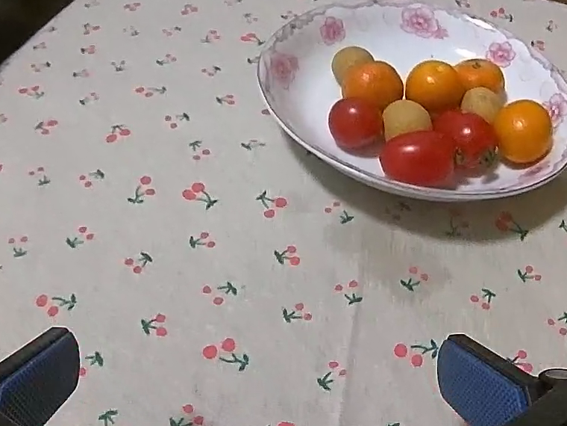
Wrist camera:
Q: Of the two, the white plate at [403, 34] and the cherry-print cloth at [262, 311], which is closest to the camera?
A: the cherry-print cloth
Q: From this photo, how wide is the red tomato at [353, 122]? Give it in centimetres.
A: 2.8 cm
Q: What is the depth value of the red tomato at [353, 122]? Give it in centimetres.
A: 27.7 cm
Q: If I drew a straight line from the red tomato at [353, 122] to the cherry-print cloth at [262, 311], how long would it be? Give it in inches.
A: 4.2 in
